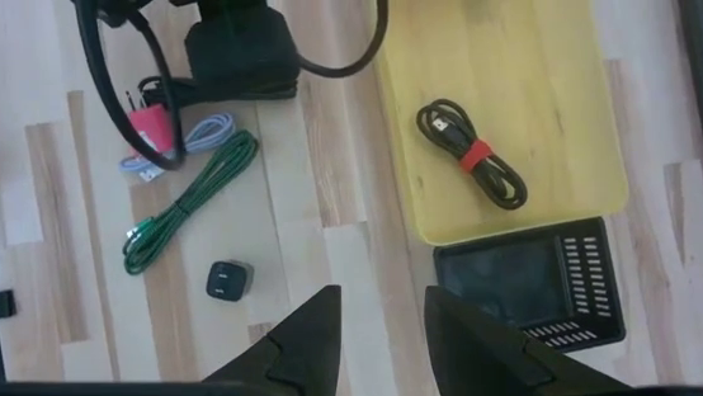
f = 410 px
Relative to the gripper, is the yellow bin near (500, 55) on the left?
nope
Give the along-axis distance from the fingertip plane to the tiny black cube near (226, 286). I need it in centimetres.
roughly 21.9 cm
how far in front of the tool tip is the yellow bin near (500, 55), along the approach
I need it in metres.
roughly 0.354 m
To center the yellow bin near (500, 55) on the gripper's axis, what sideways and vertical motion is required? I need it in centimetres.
14.6 cm to the right / 7.6 cm up
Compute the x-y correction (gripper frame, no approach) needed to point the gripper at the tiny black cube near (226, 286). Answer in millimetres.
113 mm to the left / 114 mm down
